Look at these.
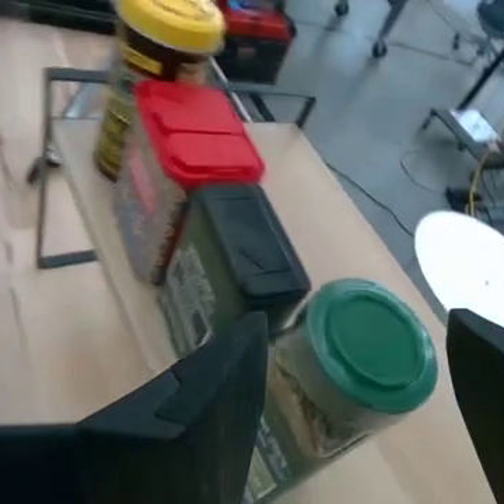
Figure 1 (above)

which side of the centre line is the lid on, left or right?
right
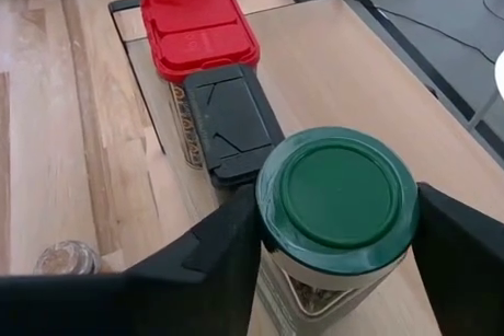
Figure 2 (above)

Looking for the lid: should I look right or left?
right
